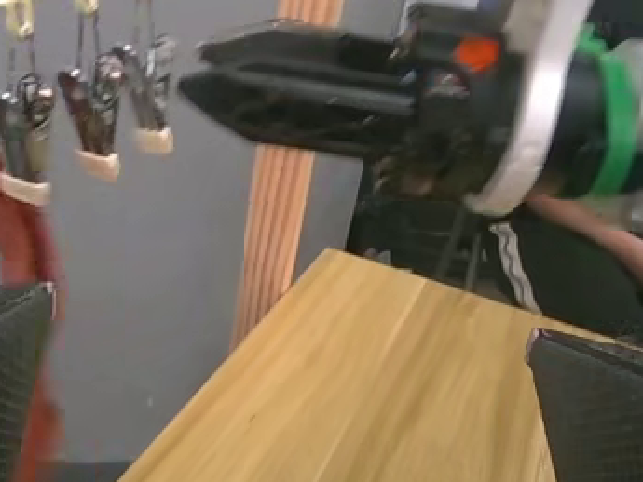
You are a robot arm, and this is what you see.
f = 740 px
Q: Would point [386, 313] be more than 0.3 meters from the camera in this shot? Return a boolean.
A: True
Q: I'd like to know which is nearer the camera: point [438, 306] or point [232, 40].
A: point [232, 40]
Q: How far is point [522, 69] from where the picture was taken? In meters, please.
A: 0.232
